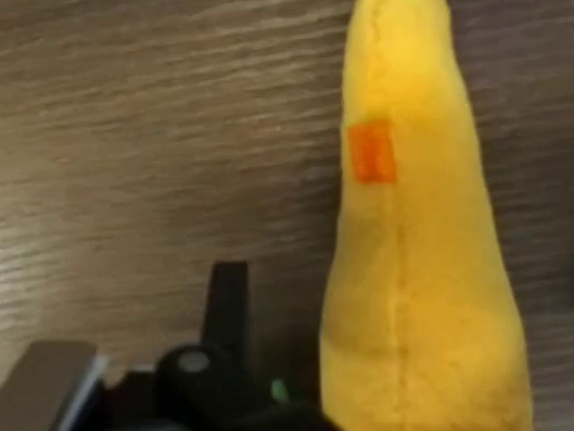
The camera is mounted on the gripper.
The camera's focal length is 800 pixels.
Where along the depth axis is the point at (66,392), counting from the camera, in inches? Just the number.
4.3
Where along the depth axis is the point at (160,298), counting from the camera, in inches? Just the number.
7.6
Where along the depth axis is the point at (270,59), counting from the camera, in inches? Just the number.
6.8
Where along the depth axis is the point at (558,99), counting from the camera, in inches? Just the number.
6.5
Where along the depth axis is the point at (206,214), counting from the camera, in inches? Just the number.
7.3
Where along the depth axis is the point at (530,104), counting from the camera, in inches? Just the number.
6.5
